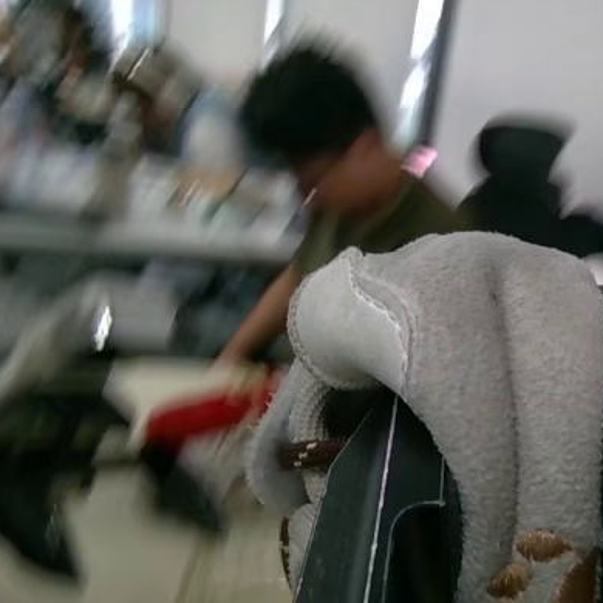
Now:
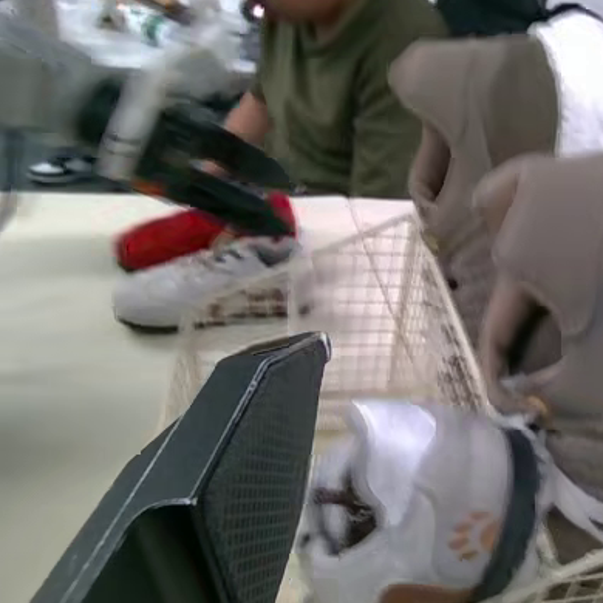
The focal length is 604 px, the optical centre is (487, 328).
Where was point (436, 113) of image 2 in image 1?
hidden
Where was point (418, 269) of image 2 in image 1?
hidden
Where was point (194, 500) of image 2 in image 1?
on the gripper
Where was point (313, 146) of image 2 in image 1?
hidden
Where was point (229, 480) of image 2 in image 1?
on the gripper
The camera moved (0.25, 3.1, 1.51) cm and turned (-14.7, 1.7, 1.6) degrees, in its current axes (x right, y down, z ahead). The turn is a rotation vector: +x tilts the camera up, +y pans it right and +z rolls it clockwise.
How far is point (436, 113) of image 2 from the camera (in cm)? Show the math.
Same point in image 1: hidden, so can't triangulate
Estimated depth ~ 28.4 cm
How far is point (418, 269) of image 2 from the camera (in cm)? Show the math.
Same point in image 1: hidden, so can't triangulate
Estimated depth ~ 36.4 cm
